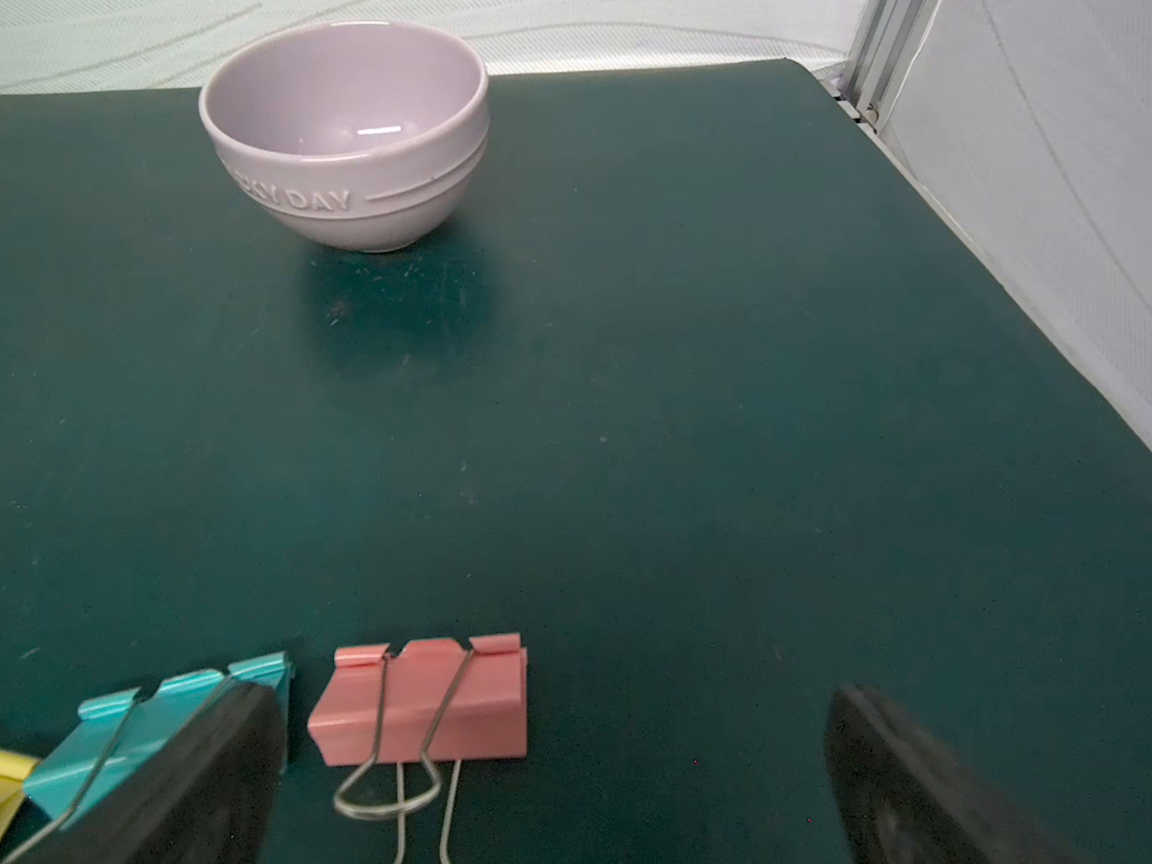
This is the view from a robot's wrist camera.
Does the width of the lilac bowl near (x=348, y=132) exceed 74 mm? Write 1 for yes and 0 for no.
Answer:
1
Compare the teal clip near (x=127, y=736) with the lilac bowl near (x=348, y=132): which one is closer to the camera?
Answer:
teal clip
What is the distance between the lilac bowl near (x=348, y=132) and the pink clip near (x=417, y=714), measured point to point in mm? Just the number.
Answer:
263
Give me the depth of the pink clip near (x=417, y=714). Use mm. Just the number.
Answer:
147
